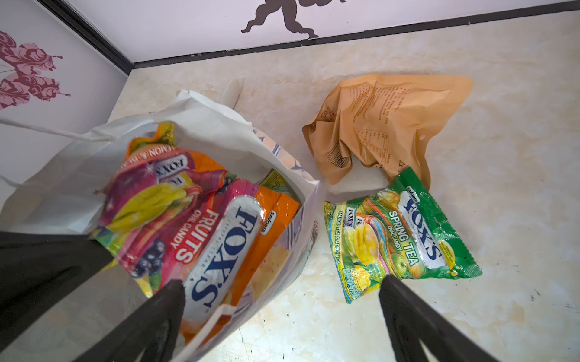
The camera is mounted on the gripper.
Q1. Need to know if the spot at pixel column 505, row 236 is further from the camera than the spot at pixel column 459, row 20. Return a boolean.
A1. false

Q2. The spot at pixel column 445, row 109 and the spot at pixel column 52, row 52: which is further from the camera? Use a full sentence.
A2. Comparing the spot at pixel column 52, row 52 and the spot at pixel column 445, row 109, the more distant object is the spot at pixel column 52, row 52.

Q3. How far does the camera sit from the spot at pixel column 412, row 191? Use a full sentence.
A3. The spot at pixel column 412, row 191 has a depth from the camera of 276 mm.

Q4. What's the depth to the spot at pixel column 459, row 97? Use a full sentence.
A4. The spot at pixel column 459, row 97 has a depth from the camera of 252 mm.

